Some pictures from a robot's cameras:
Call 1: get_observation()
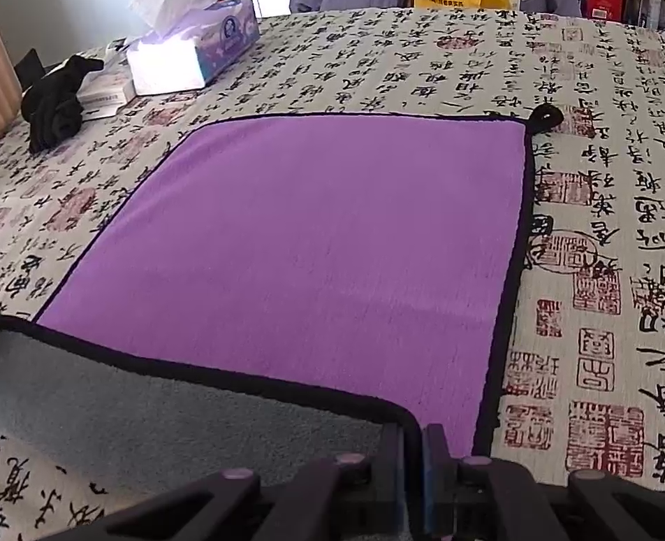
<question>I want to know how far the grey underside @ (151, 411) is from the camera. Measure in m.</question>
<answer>0.19</answer>
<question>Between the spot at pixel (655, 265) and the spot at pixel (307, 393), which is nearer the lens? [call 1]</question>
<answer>spot at pixel (307, 393)</answer>
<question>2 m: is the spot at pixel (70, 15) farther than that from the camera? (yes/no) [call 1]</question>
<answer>Yes.</answer>
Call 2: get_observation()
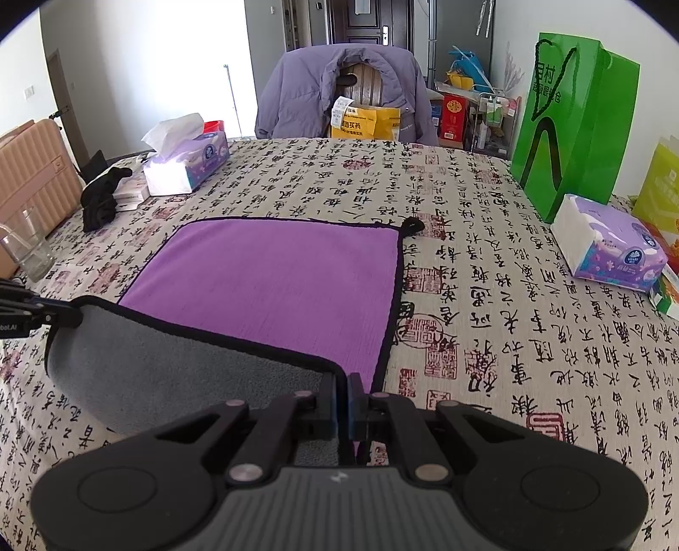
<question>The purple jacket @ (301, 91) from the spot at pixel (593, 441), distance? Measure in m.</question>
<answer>1.06</answer>
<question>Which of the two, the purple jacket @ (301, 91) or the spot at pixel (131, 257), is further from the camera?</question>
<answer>purple jacket @ (301, 91)</answer>
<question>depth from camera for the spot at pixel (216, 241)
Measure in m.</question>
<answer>0.34</answer>
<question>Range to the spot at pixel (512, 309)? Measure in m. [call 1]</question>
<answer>0.24</answer>
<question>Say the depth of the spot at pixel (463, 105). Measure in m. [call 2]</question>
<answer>1.44</answer>
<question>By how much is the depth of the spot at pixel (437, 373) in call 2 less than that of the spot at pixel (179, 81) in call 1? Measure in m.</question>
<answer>0.30</answer>
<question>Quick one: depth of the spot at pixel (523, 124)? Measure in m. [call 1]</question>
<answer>0.35</answer>
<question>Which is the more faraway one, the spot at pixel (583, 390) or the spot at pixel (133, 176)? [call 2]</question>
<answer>spot at pixel (133, 176)</answer>
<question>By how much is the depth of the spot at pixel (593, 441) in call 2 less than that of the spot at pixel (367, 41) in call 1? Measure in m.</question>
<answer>0.37</answer>
